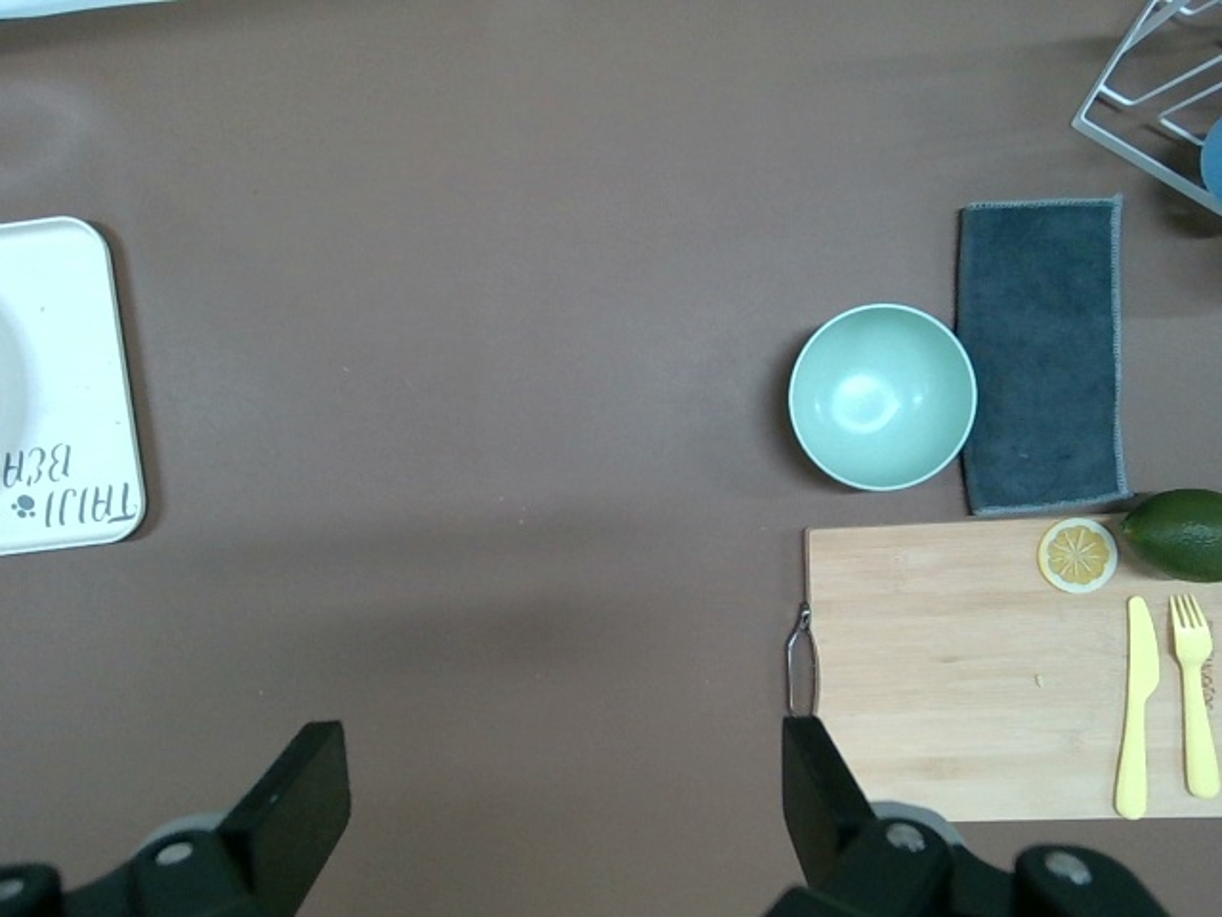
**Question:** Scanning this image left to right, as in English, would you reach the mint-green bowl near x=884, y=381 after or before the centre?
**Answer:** after

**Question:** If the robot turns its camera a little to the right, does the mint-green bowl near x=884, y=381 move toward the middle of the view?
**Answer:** yes

